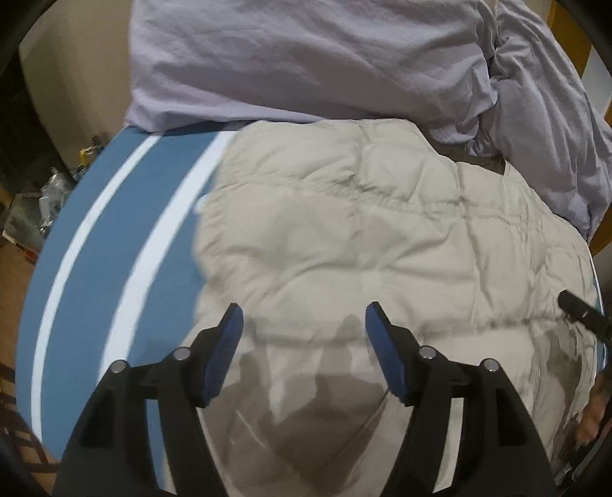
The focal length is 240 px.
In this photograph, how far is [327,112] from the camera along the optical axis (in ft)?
0.900

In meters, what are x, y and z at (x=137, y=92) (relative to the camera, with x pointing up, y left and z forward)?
(0.250, 0.265, 0.238)

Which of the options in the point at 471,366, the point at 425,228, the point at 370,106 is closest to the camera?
the point at 471,366

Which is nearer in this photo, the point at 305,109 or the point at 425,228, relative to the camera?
the point at 425,228

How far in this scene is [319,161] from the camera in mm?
170

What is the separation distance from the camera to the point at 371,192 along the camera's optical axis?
164 millimetres

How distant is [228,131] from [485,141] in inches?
16.21

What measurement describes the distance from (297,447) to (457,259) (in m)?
0.160

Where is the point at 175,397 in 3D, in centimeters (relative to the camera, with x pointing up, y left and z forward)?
(-4.4, 3.8, 5.2)

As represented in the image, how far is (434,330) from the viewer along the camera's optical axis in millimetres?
134

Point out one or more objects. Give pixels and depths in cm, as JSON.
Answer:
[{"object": "lilac duvet", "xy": [306, 57], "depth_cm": 20.8}]

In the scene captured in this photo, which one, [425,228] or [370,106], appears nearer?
[425,228]

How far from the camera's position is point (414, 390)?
0.060m

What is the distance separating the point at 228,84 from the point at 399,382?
0.342 m

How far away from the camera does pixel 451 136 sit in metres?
0.289

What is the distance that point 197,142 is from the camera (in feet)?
0.870

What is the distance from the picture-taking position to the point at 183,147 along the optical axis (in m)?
0.259

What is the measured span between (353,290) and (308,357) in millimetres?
52
